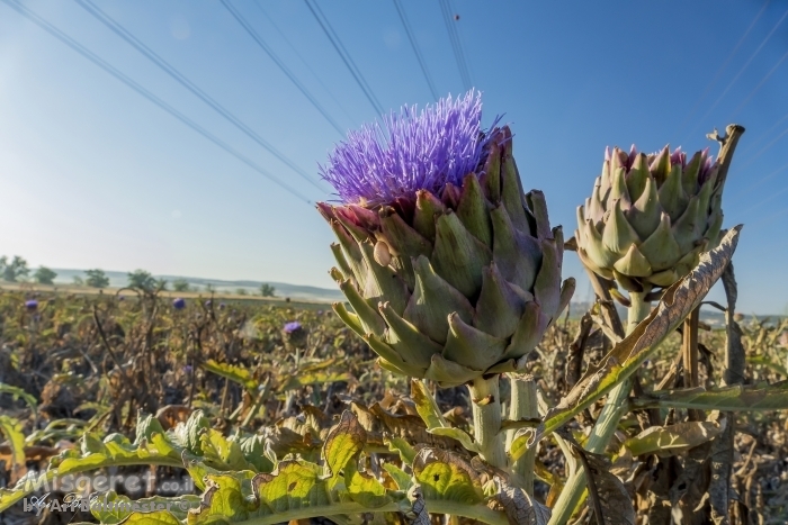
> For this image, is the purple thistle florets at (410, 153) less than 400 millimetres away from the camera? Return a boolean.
True
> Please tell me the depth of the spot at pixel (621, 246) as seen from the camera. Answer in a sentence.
Measured from the camera, the spot at pixel (621, 246) is 336 millimetres away.
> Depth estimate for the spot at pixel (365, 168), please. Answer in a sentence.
From the lens, the spot at pixel (365, 168) is about 289 millimetres away.
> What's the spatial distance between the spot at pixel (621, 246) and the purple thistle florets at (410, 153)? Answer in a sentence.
In the real scene, the spot at pixel (621, 246) and the purple thistle florets at (410, 153) are separated by 118 millimetres, point to point.
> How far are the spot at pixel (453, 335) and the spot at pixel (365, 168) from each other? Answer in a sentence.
A straight line from the spot at pixel (453, 335) to the spot at pixel (365, 168) would be 79 millimetres long.
